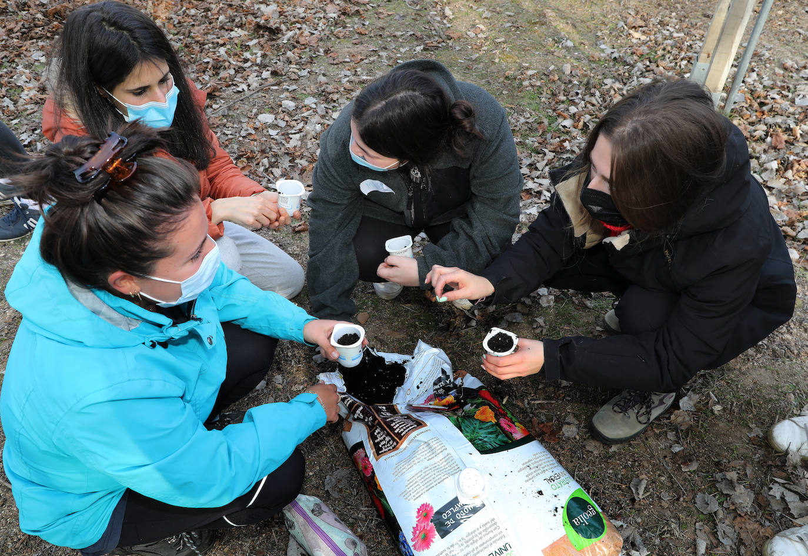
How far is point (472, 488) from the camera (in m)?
1.991
